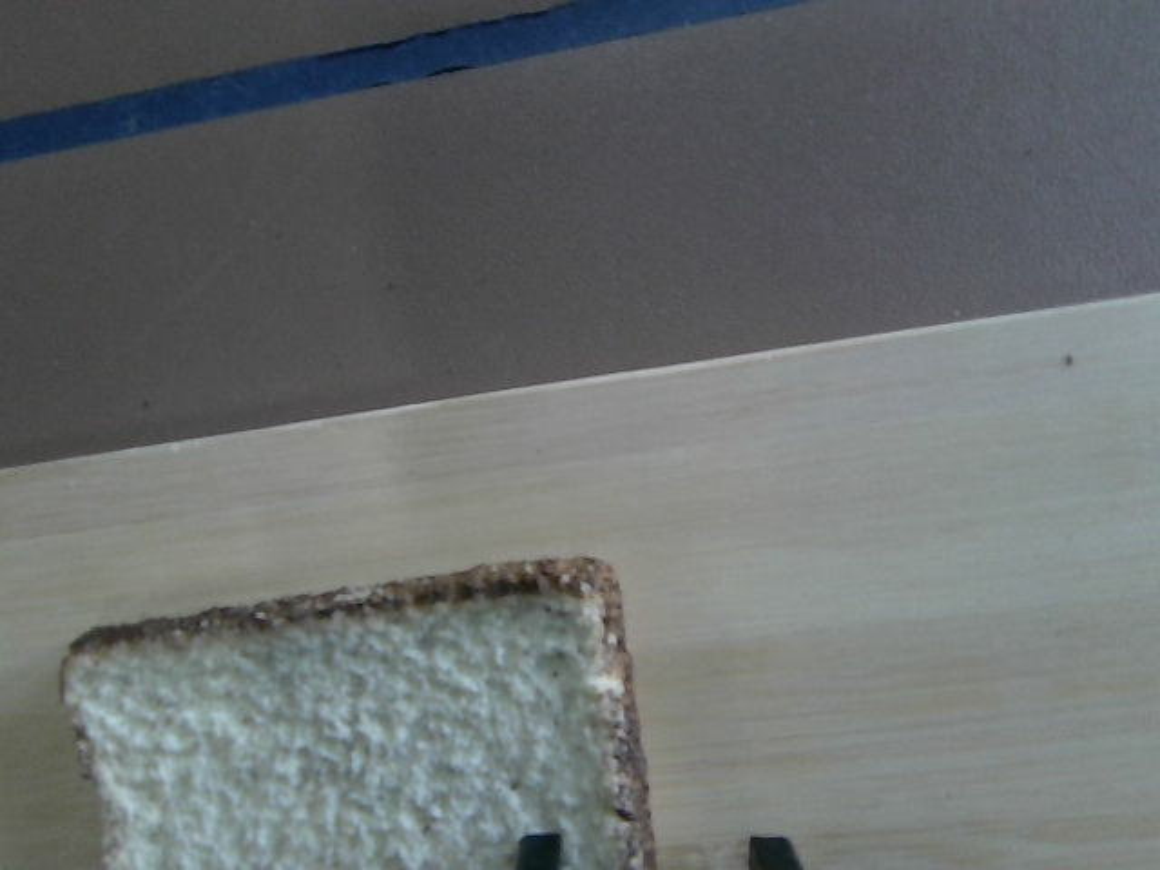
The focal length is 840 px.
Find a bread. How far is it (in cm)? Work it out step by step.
Position in the image: (421, 724)
Edge pixels: (86, 767), (634, 710)
Apparent span = √((634 − 86)² + (767 − 710)²) = 551 px
True span ≈ 10.8 cm
Distance = focal length × true span ÷ apparent span = 840 × 10.8 ÷ 551 = 16.5 cm
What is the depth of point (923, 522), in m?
0.159
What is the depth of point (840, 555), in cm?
16.1
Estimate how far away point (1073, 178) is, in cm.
17.1
